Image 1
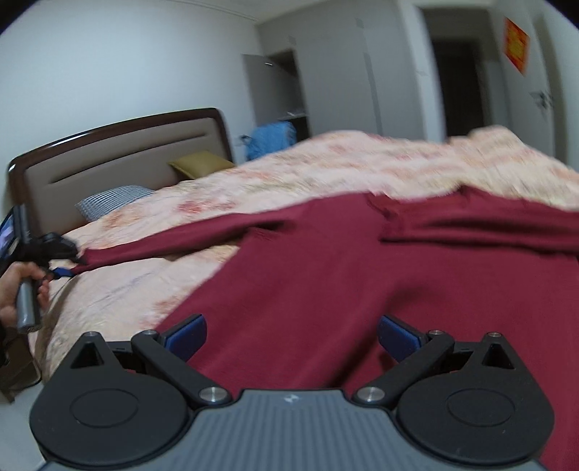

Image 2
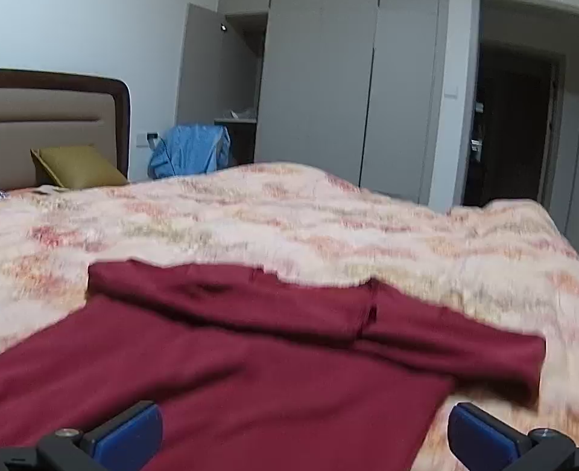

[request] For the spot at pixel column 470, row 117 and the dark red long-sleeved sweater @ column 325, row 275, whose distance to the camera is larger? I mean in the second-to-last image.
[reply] the spot at pixel column 470, row 117
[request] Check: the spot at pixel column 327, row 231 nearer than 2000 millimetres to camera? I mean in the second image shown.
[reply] yes
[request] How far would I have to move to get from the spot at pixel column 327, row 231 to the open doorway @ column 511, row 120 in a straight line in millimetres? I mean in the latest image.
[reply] 3849 millimetres
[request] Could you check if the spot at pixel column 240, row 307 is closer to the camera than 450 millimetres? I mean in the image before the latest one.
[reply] yes
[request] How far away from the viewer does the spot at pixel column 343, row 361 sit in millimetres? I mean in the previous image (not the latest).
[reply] 144 millimetres
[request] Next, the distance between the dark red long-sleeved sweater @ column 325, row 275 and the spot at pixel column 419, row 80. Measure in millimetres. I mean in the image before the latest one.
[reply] 2853 millimetres
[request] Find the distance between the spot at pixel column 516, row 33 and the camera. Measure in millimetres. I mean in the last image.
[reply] 3452 millimetres
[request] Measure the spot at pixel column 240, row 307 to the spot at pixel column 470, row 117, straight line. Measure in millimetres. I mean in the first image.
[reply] 4507 millimetres
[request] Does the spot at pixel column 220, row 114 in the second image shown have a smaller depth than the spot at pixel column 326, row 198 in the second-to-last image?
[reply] no
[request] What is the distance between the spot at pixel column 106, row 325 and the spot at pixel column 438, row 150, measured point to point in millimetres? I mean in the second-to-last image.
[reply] 1159 millimetres
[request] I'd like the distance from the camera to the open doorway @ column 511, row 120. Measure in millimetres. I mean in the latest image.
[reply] 4056 millimetres
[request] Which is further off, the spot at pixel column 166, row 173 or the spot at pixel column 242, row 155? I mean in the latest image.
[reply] the spot at pixel column 242, row 155
